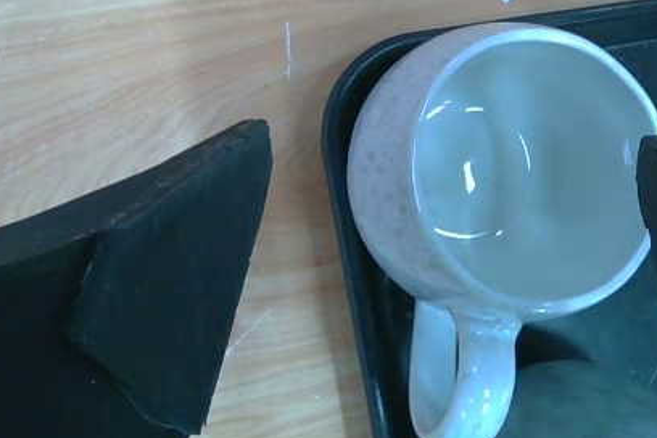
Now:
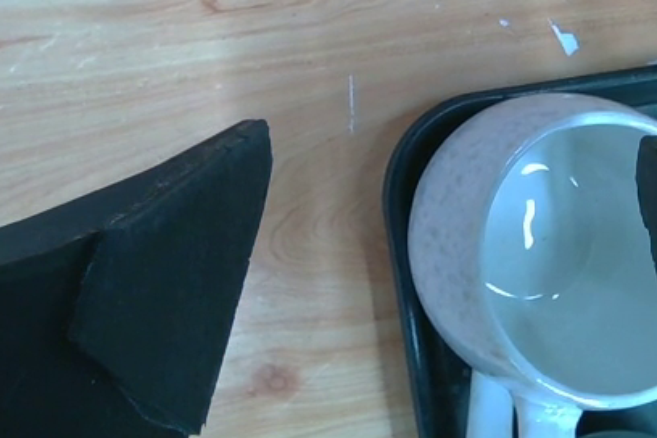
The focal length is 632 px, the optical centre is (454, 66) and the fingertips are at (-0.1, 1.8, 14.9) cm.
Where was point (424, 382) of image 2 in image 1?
[367, 320]
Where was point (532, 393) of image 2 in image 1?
[474, 306]
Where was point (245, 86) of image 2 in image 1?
[177, 32]
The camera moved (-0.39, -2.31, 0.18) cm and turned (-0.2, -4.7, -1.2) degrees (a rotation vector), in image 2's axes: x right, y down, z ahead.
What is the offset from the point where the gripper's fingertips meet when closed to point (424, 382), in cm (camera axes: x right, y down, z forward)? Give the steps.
Match in image 1: (367, 320)
Lens distortion: small
With the camera's turn undone = (367, 320) rotated by (0.2, 4.7, 1.2) degrees = (414, 314)
Disparity in y = 314 − 382 = -68 px
Pixels from centre = 314 − 66 = 248 px
Depth = (focal length × move down − pixels from centre × move ahead) ÷ disparity = (632 × (-2.31) − 248 × 0.18) ÷ (-68) = (-1459.92 − 44.64) ÷ (-68) = -1504.56 ÷ (-68) = 22.1 cm
Right of the camera ≈ -1.1 cm
Down from the camera ≈ 11.2 cm
From the fingertips = (right, down, depth) − fingertips = (-1.1, 11.2, 22.1) − (-0.1, 1.8, 14.9) = (-1.0, 9.4, 7.2) cm
Would closing now pinch that exact spot? no
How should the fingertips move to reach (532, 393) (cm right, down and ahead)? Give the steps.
Match in image 1: (474, 306)
Lens distortion: small
With the camera's turn undone = (474, 306) rotated by (0.2, 4.7, 1.2) degrees = (521, 306)
Disparity in y = 306 − 393 = -87 px
Pixels from centre = 306 − 66 = 240 px
Depth = (focal length × move down − pixels from centre × move ahead) ÷ disparity = (632 × (-2.31) − 240 × 0.18) ÷ (-87) = (-1459.92 − 43.2) ÷ (-87) = -1503.12 ÷ (-87) = 17.3 cm
Right of the camera = (x − centre x) × depth ÷ focal length = (532 − 454) × 17.3 ÷ 632 = 2.1 cm
Down from the camera = (y − centre y) × depth ÷ focal length = (393 − 66) × 17.3 ÷ 632 = 9.0 cm
From the fingertips = (right, down, depth) − fingertips = (2.1, 9.0, 17.3) − (-0.1, 1.8, 14.9) = (2.2, 7.2, 2.4) cm
Would closing now pinch that exact spot? no
